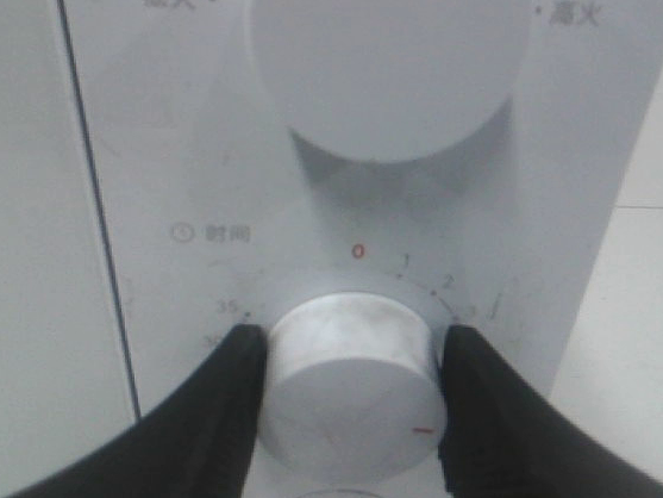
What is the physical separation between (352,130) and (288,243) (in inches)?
1.31

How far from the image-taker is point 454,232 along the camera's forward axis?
0.107 metres

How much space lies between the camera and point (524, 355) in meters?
0.127

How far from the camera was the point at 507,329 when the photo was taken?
12.2cm

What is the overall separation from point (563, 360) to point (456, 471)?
18.9 centimetres

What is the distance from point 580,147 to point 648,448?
18.9 cm

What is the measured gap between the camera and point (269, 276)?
11.1 centimetres

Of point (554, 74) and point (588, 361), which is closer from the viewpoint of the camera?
point (554, 74)

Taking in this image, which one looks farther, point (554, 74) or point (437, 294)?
point (437, 294)

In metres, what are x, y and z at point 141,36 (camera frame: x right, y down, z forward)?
(-0.027, -0.030, 0.085)

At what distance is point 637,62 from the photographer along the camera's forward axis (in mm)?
91

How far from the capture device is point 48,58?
8.7cm

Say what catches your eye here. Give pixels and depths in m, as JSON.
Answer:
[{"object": "larger power knob", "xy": [387, 41], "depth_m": 0.072}]

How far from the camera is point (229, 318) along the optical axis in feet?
0.380

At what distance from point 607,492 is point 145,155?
78 millimetres

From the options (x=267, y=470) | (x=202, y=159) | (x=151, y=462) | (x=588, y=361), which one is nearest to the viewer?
(x=151, y=462)

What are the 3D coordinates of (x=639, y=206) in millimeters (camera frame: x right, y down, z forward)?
(207, -28, 394)

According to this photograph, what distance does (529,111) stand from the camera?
0.309 ft
